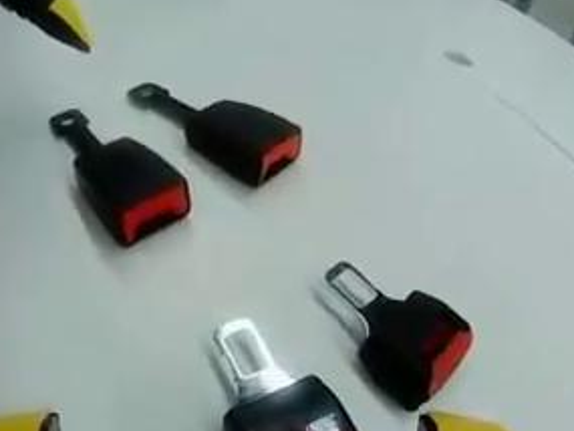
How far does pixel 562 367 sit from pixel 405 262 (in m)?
0.137

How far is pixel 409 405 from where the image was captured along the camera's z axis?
0.630ft

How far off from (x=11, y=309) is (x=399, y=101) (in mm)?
383

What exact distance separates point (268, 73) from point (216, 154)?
148 mm

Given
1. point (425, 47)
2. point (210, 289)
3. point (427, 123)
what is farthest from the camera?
point (425, 47)

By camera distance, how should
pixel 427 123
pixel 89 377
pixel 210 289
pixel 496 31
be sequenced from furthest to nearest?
pixel 496 31 > pixel 427 123 > pixel 210 289 > pixel 89 377

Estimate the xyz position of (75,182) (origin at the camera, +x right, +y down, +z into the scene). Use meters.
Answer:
(-0.142, -0.024, 0.264)

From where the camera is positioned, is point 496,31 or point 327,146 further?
point 496,31

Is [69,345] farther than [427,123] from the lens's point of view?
No

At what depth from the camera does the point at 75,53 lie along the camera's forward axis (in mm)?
386

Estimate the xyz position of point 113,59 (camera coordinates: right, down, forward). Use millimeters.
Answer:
(-167, -159, 381)

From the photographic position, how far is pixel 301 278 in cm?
24.3

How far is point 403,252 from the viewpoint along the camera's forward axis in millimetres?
273

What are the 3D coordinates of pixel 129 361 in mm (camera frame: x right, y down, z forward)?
(-75, 71, 189)

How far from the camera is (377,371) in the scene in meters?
0.203

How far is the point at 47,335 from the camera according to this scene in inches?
7.37

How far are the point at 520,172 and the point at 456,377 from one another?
0.256m

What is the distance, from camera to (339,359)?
8.32 inches

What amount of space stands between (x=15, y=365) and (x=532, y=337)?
310mm

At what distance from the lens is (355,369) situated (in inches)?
8.21

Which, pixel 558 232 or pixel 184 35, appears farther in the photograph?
pixel 184 35

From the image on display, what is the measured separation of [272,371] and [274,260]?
72mm

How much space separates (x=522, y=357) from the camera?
23.2 centimetres
